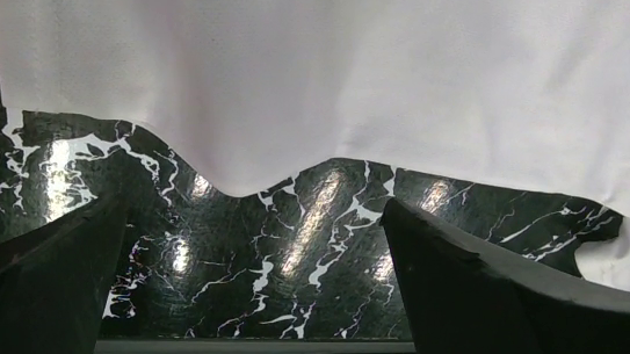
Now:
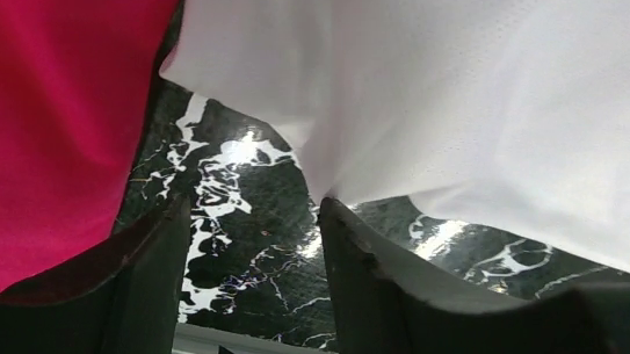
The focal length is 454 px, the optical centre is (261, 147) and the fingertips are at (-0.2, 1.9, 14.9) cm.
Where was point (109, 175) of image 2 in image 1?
out of view
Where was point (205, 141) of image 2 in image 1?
[36, 144]
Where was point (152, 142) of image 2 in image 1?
out of view
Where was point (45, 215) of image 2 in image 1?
out of view
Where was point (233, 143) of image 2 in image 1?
[62, 141]
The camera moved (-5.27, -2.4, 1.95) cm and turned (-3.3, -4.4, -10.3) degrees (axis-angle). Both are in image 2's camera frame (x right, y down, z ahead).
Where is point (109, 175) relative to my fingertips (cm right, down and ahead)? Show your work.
Same point in image 1: out of view, so can't triangulate
Depth by eye ≈ 13.7 cm
Right of the camera = (x - centre x) · depth / focal length = (109 - 261) · 13.7 / 454 = -4.6 cm
Down from the camera = (y - centre y) · depth / focal length = (175 - 147) · 13.7 / 454 = 0.8 cm
From the fingertips = (right, down, depth) - fingertips = (-4.6, 0.8, 13.7) - (-0.2, 1.9, 14.9) = (-4.4, -1.1, -1.2) cm
Would closing now pinch that exact spot? maybe
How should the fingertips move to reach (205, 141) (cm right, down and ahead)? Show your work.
Same point in image 1: (36, 144)
Lens distortion: small
Corrected for the turn = (36, 144) rotated by (3.3, 4.4, 10.3) degrees = (83, 82)
Disparity in x = 83 - 205 = -122 px
Pixels from centre = 83 - 261 = -178 px
Depth = (focal length · move right - pixels from centre · move ahead) / disparity = (454 · (-5.27) - (-178) · 1.95) / (-122) = (-2392.58 - (-347.1)) / (-122) = -2045.48 / (-122) = 16.8 cm
Right of the camera = (x - centre x) · depth / focal length = (205 - 261) · 16.8 / 454 = -2.1 cm
Down from the camera = (y - centre y) · depth / focal length = (141 - 147) · 16.8 / 454 = -0.2 cm
From the fingertips = (right, down, depth) - fingertips = (-2.1, -0.2, 16.8) - (-0.2, 1.9, 14.9) = (-1.9, -2.1, 1.9) cm
Would closing now pinch that exact spot? no
